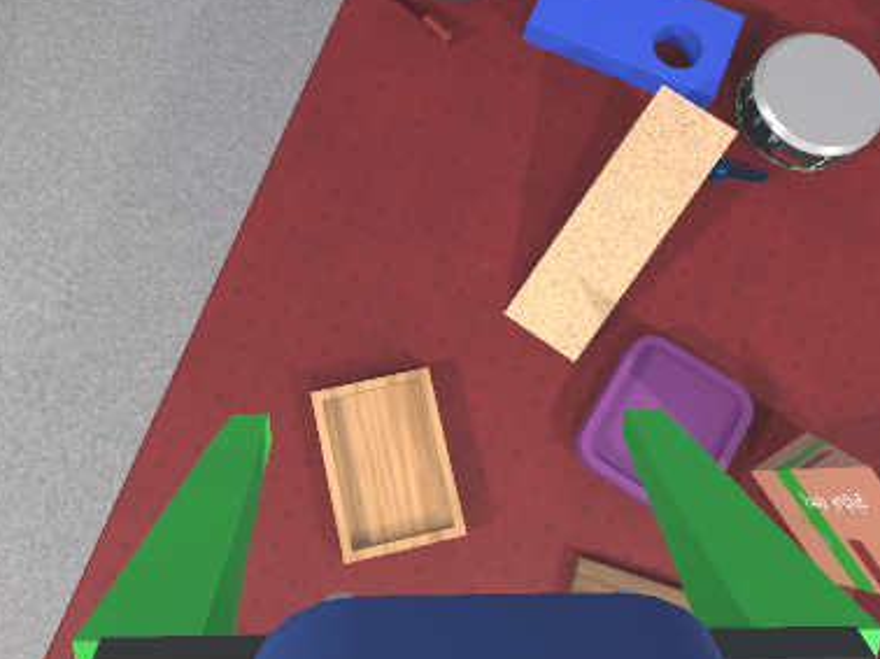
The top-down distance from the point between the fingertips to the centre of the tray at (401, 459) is 0.004 m.
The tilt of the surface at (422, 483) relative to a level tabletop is 0°.
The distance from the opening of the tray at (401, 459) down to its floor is 0.008 m.
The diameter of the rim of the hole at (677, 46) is 0.033 m.
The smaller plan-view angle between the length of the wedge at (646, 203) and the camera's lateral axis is 55°.
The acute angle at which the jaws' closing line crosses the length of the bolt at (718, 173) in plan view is 10°.
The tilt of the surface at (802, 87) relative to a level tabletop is 0°.
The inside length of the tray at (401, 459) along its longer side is 0.085 m.
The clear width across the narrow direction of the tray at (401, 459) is 0.059 m.
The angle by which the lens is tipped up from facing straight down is 11°.
